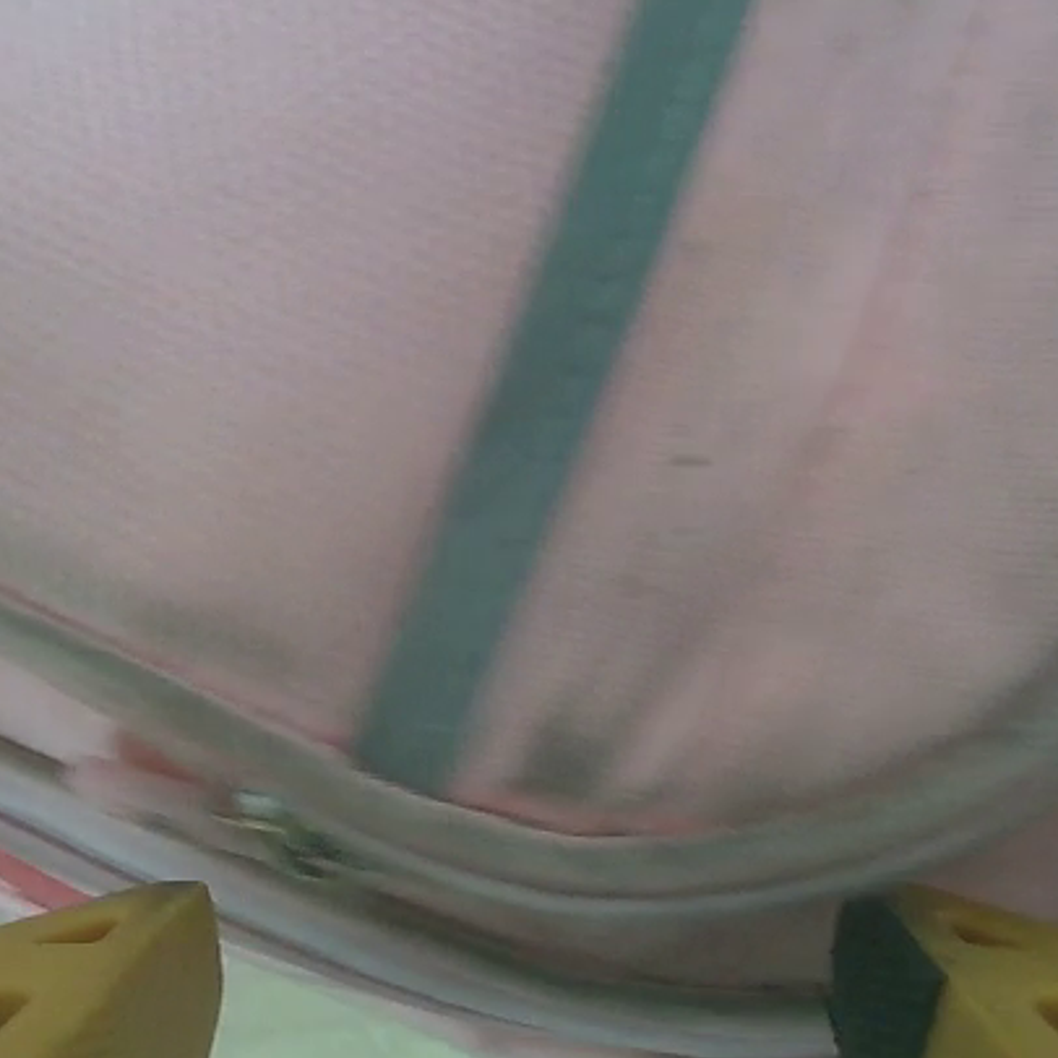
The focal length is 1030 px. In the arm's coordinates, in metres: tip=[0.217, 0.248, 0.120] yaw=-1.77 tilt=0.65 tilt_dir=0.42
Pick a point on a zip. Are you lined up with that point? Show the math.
Zip: at (285, 843)
Spot straight below the gripper: (539, 927)
Error right in the picture: about -0.026 m
Error up in the picture: about 0.006 m
Picture right, in the arm's axes = (cos(yaw), sin(yaw)) = (cos(-1.77), sin(-1.77)) = (-0.198, -0.980)
Picture up, in the arm's axes = (-sin(yaw), cos(yaw)) = (0.980, -0.198)
Move = error right * picture right + error up * picture up = -0.026 * (-0.198, -0.980) + 0.006 * (0.980, -0.198) = (0.011, 0.024) m
New position = tip + move = (0.217, 0.248) + (0.011, 0.024) = (0.228, 0.272) m
Length of the move = sqrt(0.011^2 + 0.024^2) = 0.026 m
Lined up (within 0.02 m)? 0.026 >= 0.02, so no
